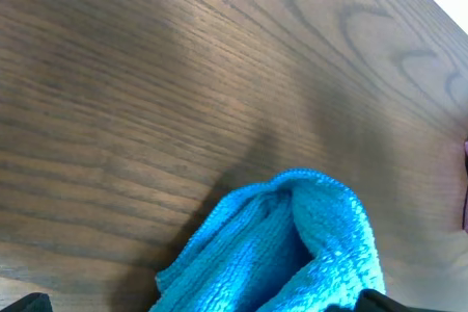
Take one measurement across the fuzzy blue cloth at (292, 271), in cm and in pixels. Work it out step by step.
Actual span ≈ 11.6 cm
Endpoints: (164, 271), (380, 271)
Apparent span = 380 - 164 = 216 px
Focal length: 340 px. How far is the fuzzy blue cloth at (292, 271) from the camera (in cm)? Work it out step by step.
Depth = focal length × actual span / apparent span = 340 × 11.6 / 216 = 18.3 cm
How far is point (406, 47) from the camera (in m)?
0.383
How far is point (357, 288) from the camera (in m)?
0.148
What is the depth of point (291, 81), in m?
0.277
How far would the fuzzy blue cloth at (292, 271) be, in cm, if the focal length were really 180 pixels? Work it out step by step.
Depth = focal length × actual span / apparent span = 180 × 11.6 / 216 = 9.7 cm
